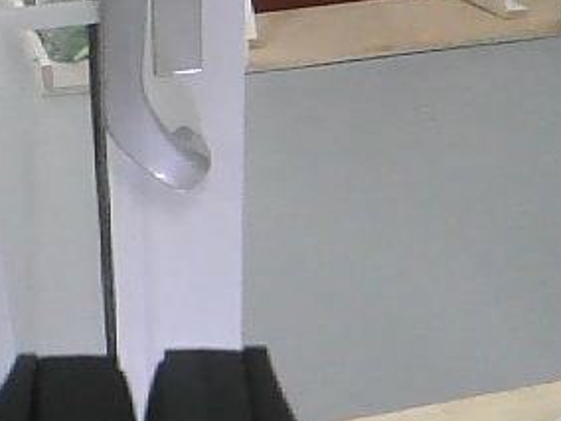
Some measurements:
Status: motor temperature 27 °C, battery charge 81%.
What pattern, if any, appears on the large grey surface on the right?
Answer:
None; it is plain.
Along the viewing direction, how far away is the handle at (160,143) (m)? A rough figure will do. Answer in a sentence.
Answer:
In camera coordinates, the handle at (160,143) has a depth of 0.5 m.
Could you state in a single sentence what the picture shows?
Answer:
The picture shows a pale, curved handle on a white frame, with a flat grey surface to its right and dark gripper fingers at the lower edge.
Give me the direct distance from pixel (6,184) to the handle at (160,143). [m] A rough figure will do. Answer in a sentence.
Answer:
Taking depth into account, pixel (6,184) and the handle at (160,143) are 0.1 m apart.
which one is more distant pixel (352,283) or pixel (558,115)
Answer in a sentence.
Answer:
In terms of distance to the camera, between pixel (352,283) and pixel (558,115) the larger belongs to pixel (558,115).
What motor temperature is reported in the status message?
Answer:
The reported motor temperature is 27 °C.
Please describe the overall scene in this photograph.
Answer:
A white upright frame with a curved, silver-grey handle stands on the left side of the view, beside a large plain grey surface with light wood-coloured strips above and below it. Two dark gripper fingers are visible at the bottom left edge.
